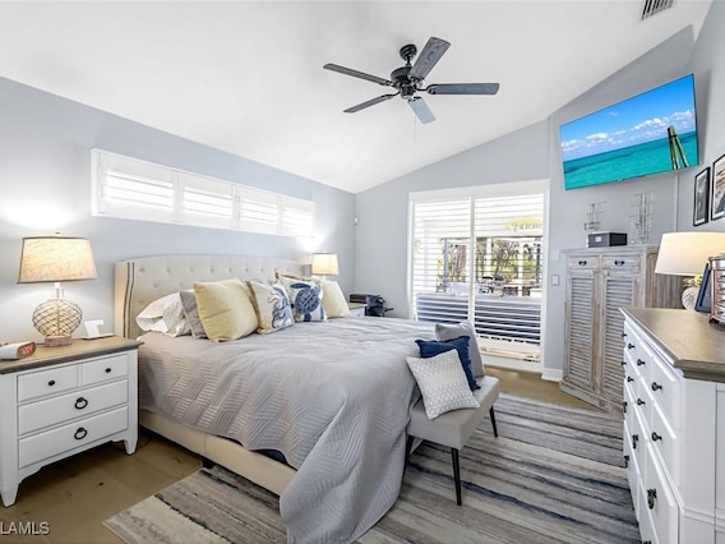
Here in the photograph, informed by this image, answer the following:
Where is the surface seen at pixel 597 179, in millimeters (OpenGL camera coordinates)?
(2434, 956, -3651)

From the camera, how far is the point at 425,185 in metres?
5.14

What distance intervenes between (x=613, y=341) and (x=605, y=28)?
2.64m

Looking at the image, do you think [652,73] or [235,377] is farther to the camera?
[652,73]

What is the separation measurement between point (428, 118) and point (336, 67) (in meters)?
1.00

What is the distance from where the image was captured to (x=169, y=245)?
3.30 m

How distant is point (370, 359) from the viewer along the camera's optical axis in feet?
6.91

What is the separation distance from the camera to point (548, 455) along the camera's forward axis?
2479 mm

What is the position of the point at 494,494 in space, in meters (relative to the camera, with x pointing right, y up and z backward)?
(0.76, -1.28, -2.05)

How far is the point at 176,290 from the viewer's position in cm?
324

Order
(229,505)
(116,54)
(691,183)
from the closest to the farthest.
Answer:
(229,505)
(116,54)
(691,183)

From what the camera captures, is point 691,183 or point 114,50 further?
point 691,183

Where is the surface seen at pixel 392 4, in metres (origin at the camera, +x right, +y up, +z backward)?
(0.20, 1.77, -2.37)

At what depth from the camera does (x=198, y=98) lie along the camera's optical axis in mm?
2909

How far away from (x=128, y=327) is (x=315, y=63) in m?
2.53

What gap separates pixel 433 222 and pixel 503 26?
2.72 m

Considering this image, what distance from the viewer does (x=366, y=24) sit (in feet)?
8.25

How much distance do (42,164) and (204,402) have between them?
1.99m

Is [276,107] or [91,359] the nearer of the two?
[91,359]

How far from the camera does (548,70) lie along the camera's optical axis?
3.29 metres

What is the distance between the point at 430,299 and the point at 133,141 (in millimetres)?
3885

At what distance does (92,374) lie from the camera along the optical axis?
2.27 metres

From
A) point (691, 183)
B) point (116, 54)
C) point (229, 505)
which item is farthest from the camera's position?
point (691, 183)
